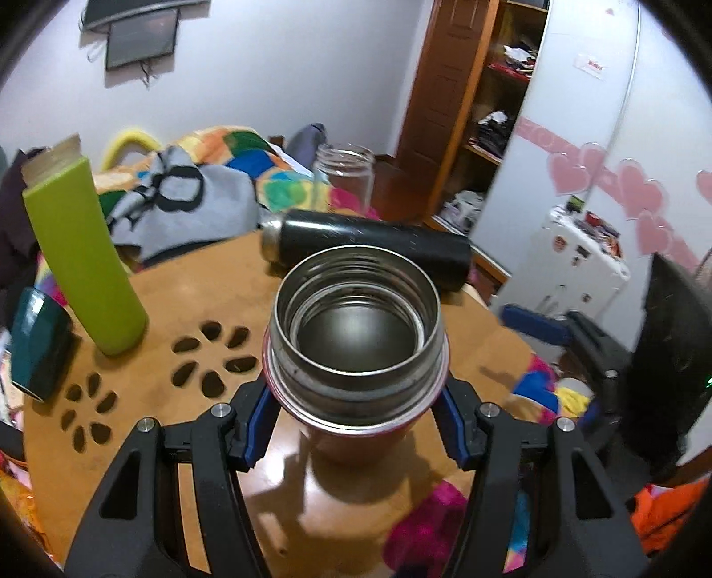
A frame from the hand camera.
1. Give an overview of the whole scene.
A black gripper with blue pads reaches around an open container with a shiny metal rim, with a green bottle and a black bottle also on the table. Behind them are colourful fabric, a grey cloth and a clear glass jar. Farther back are a brown door, open shelves and white panels decorated with pink hearts.
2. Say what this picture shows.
A two-fingered gripper is positioned around an open metal-rimmed container on a small table in a cluttered room.
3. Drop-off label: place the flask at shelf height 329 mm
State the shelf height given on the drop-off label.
329 mm
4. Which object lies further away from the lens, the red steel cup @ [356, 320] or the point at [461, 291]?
the point at [461, 291]
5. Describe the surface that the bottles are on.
They are on a light brown, wood-coloured tabletop with petal-shaped cutouts.
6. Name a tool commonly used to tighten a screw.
A screwdriver
